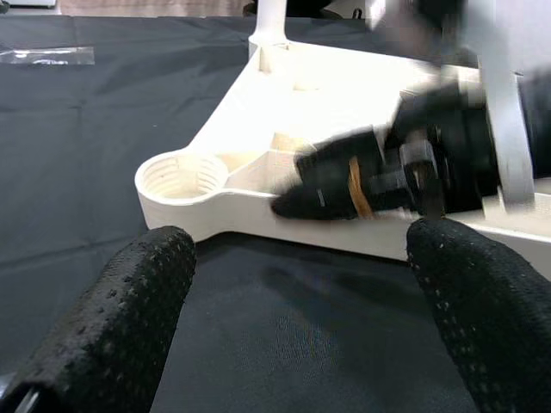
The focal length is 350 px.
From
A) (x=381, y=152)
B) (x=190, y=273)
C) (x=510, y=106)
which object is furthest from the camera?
(x=381, y=152)

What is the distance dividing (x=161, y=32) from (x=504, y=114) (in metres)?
0.522

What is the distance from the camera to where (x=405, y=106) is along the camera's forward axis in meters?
0.170

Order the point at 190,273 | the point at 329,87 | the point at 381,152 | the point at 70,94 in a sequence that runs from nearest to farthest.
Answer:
the point at 190,273 → the point at 381,152 → the point at 70,94 → the point at 329,87

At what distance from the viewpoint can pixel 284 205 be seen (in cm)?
20.8

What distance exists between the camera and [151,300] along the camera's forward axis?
71mm

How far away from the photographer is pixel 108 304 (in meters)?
0.061

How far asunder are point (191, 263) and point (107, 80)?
349 millimetres

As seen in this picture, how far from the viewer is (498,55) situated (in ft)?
0.455

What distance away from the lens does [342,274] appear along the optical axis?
21.4 cm

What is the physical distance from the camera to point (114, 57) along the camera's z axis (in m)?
0.420

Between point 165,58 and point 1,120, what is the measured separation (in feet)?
0.691

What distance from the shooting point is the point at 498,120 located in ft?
0.450

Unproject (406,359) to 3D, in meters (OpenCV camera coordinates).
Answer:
(0.066, 0.077, 0.176)

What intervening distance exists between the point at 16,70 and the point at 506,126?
1.423 feet

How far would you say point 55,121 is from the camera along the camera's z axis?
296 millimetres

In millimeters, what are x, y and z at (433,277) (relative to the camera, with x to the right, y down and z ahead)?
(40, 18, 88)

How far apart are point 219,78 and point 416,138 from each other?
0.311 metres

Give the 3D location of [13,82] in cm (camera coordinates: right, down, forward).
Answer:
(-25.6, -12.1, 33.7)

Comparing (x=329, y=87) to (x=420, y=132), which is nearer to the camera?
(x=420, y=132)

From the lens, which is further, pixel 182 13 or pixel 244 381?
pixel 182 13

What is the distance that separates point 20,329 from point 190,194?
0.382 ft

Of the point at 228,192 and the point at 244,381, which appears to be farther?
the point at 228,192
